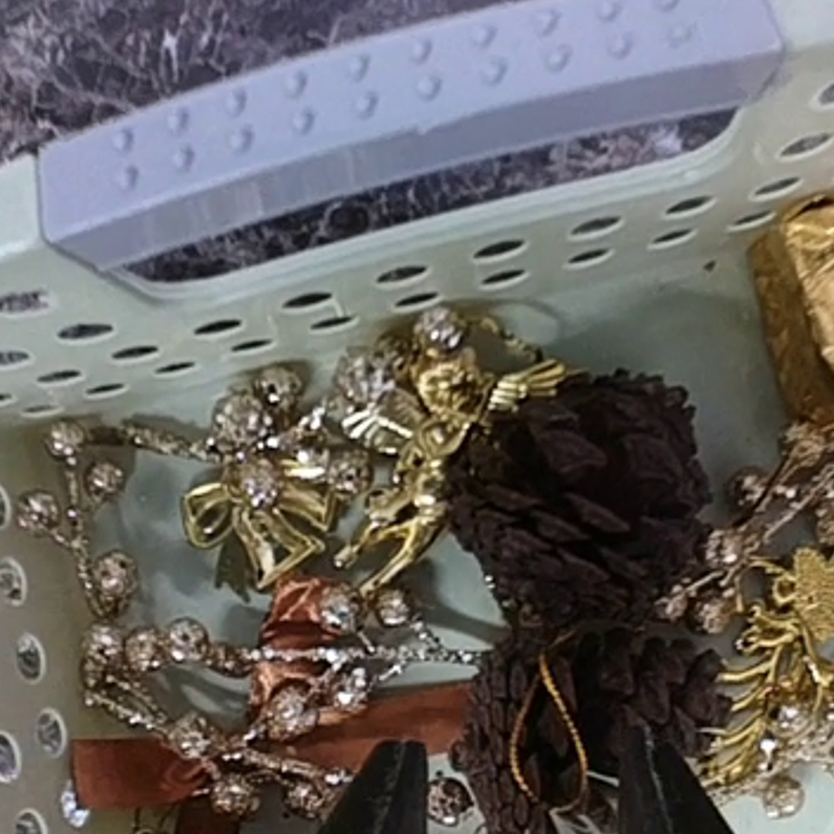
Width-wise, the brown pine-cone ornament at pixel (581, 491) comes in at 4.1 centimetres.
The camera is separated from the brown pine-cone ornament at pixel (581, 491) by 11.9 centimetres.
